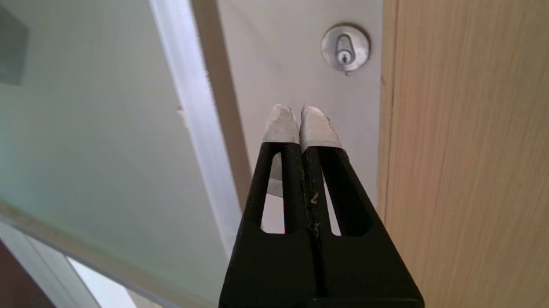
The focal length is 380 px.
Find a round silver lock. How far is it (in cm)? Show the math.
Position in the image: (345, 44)
Endpoints: (321, 48), (369, 48)
Span in pixels = 369 − 321 = 48 px
Real span ≈ 4.5 cm
Depth = focal length × real span ÷ span in pixels = 380 × 4.5 ÷ 48 = 35.6 cm
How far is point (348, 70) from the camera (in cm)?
36.3
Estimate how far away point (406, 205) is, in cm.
27.6
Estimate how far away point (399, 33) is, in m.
0.213
